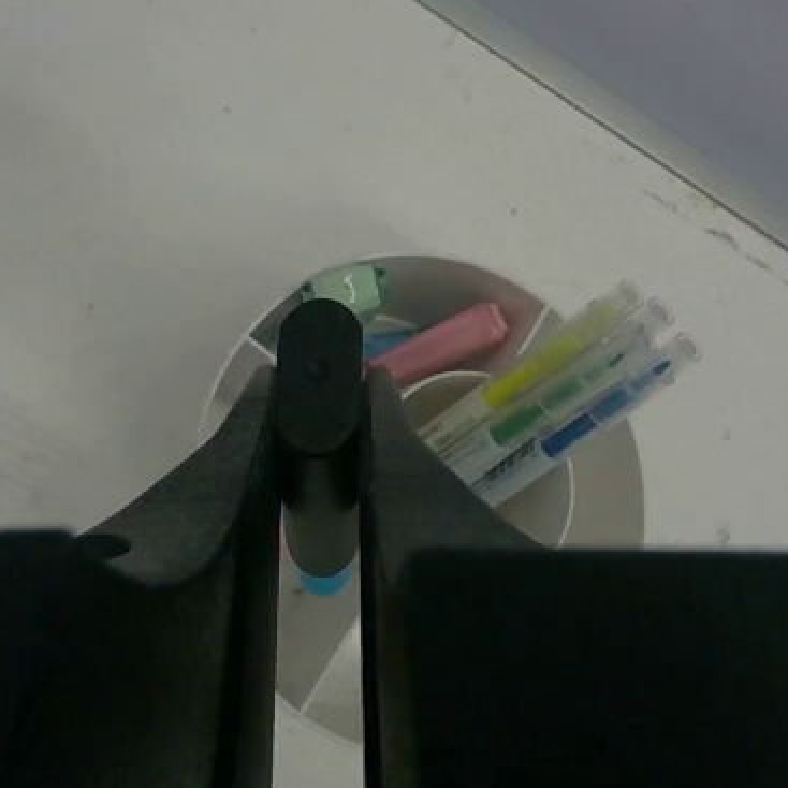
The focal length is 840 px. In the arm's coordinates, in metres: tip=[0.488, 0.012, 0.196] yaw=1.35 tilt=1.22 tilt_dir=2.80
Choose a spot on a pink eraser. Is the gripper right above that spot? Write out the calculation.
Pink eraser: at (477, 329)
Going straight down, the gripper lands at: (184, 523)
Gap right in the image ≈ 0.081 m
Gap up in the image ≈ 0.057 m
Image right, in the arm's axes = (cos(yaw), sin(yaw)) = (cos(1.35), sin(1.35)) = (0.219, 0.976)
Image up, in the arm's axes = (-sin(yaw), cos(yaw)) = (-0.976, 0.219)
Move = gap right * image right + gap up * image up = 0.081 * (0.219, 0.976) + 0.057 * (-0.976, 0.219) = (-0.038, 0.092) m
Goal = tip + move = (0.488, 0.012) + (-0.038, 0.092) = (0.450, 0.104) m
Length of the move = sqrt((-0.038)^2 + 0.092^2) = 0.100 m
Lined up (within 0.02 m)? 0.100 >= 0.02, so no
